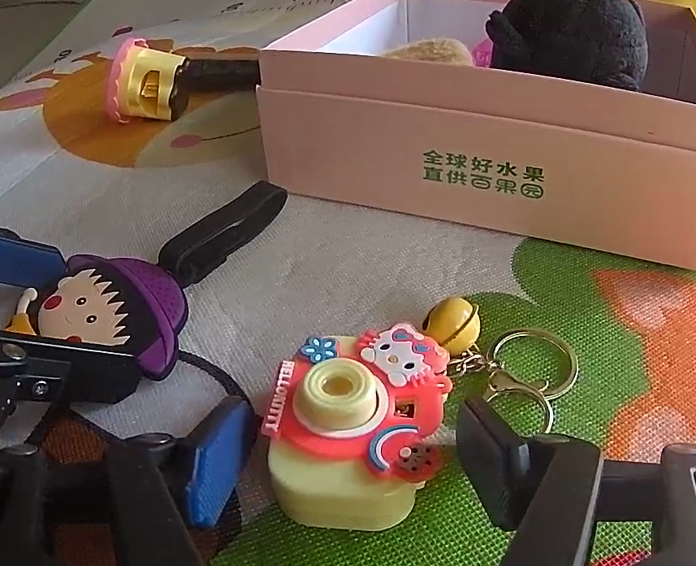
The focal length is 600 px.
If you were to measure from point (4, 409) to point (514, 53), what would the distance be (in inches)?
9.14

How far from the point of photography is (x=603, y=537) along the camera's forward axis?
0.445 ft

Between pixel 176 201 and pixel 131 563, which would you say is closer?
pixel 131 563

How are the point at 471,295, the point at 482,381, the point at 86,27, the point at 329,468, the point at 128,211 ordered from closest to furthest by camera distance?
the point at 329,468 < the point at 482,381 < the point at 471,295 < the point at 128,211 < the point at 86,27

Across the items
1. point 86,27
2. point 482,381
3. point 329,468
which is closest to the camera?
point 329,468

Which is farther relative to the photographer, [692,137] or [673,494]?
[692,137]

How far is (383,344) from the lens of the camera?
15.9cm

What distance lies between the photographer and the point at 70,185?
30.5 cm

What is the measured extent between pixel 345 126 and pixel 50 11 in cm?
134.3

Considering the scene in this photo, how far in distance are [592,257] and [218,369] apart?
0.15 m

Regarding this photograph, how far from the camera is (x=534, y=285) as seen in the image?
0.22 meters

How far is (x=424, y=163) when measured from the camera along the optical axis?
23.7cm

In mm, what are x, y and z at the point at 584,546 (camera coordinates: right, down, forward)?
(29, 32, 65)

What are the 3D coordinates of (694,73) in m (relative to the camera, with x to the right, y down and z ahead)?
(0.195, -0.116, 0.286)

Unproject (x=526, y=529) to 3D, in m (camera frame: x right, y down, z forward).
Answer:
(0.022, 0.031, 0.070)

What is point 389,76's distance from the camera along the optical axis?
22.3 centimetres

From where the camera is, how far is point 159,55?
34.5 cm

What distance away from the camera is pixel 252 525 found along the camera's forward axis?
14.7 cm

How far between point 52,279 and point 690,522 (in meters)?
0.23

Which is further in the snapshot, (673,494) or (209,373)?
(209,373)

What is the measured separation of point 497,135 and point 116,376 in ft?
0.52

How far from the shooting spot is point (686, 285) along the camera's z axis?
21.0 centimetres
